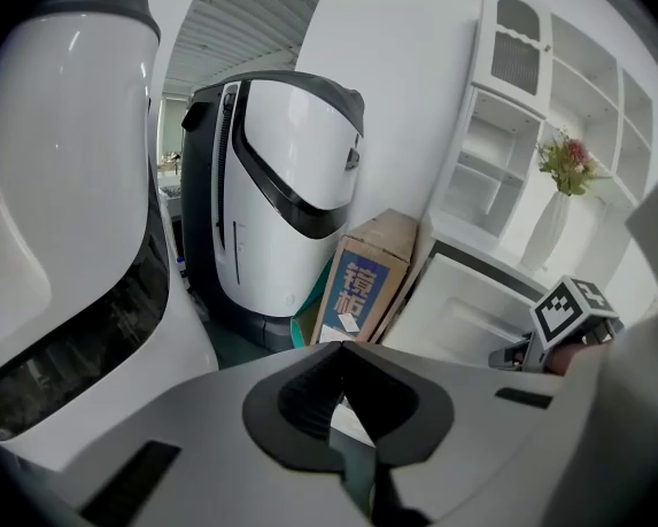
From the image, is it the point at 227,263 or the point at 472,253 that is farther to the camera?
the point at 227,263

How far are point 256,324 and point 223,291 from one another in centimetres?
19.6

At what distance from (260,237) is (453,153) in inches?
27.67

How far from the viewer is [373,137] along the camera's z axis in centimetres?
74.4

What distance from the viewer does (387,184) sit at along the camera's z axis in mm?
805

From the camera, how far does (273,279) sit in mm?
572

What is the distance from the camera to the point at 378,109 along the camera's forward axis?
2.212ft

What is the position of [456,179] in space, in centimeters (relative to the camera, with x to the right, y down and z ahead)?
(58.6, -39.1, 63.8)

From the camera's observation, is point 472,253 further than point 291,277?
No

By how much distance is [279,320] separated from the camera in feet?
2.22

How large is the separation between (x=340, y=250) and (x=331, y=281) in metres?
0.09

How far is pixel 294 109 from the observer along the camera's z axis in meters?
0.35

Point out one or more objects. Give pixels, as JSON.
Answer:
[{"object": "drawer", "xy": [479, 314]}]

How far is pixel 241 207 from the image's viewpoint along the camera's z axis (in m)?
0.47

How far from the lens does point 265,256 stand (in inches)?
20.94

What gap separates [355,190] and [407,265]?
2.302 ft

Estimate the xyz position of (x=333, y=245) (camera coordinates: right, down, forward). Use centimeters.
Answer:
(1.8, -7.2, 67.4)

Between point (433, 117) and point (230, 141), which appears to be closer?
point (230, 141)
